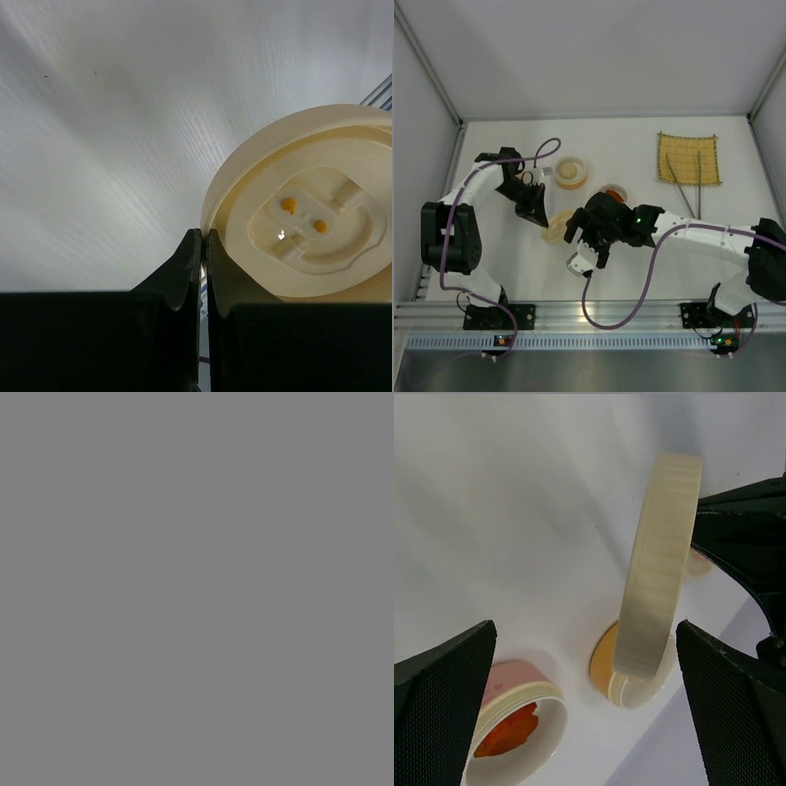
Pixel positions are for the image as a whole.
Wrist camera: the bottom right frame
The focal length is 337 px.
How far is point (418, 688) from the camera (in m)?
0.085
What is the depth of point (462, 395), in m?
0.200
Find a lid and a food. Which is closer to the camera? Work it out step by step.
Lid: at (660, 565), depth ≈ 14.4 cm
Food: at (511, 731), depth ≈ 31.3 cm
Comparison: 14.4 < 31.3
Closer to the camera: lid
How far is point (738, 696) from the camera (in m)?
0.090
